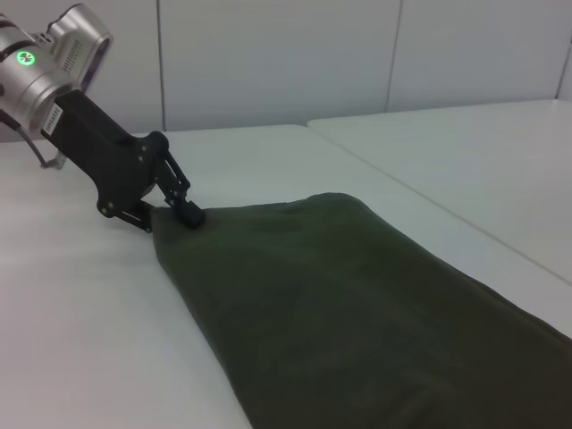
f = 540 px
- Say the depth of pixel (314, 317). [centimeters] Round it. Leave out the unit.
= 39
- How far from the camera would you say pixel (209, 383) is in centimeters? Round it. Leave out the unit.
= 32
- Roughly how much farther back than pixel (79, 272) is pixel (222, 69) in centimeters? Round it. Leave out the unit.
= 38
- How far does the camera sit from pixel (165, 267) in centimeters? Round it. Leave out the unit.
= 43
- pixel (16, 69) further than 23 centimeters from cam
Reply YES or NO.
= YES
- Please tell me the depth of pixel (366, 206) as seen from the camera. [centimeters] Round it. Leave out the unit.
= 56
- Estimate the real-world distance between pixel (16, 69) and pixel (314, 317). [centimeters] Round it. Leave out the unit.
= 31
